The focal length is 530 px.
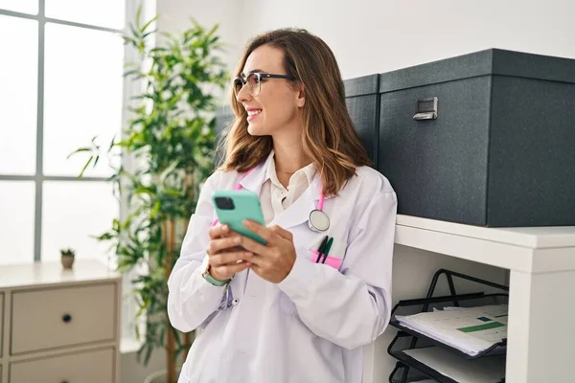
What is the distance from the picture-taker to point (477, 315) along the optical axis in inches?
45.9

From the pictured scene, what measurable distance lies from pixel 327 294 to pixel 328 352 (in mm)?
211

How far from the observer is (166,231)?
261 centimetres

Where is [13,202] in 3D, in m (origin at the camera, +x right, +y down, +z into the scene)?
(-1.41, 0.06, 2.72)

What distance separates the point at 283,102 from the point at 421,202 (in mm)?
437

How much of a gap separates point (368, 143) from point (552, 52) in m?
0.54

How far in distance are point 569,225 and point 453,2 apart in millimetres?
909

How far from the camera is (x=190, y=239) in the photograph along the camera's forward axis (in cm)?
139

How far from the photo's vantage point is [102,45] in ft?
9.62

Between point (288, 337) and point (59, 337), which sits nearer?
point (288, 337)

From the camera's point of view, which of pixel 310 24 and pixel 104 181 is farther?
pixel 104 181

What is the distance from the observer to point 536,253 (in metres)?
0.85

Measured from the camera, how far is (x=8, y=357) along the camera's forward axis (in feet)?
6.96

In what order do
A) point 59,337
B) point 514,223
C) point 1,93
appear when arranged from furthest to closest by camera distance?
point 1,93
point 59,337
point 514,223

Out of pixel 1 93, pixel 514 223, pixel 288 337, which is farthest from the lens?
pixel 1 93

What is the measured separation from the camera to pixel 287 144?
1.41 m

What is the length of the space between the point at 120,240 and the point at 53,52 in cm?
107

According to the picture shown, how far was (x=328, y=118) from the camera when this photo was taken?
1317 millimetres

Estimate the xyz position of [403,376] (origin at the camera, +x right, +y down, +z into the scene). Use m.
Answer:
(0.26, 0.41, 1.17)

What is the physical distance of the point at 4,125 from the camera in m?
2.67

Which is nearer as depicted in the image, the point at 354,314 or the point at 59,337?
the point at 354,314

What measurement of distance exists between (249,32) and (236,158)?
1695mm

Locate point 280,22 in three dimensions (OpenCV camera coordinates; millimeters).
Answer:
(-36, -856, 2668)
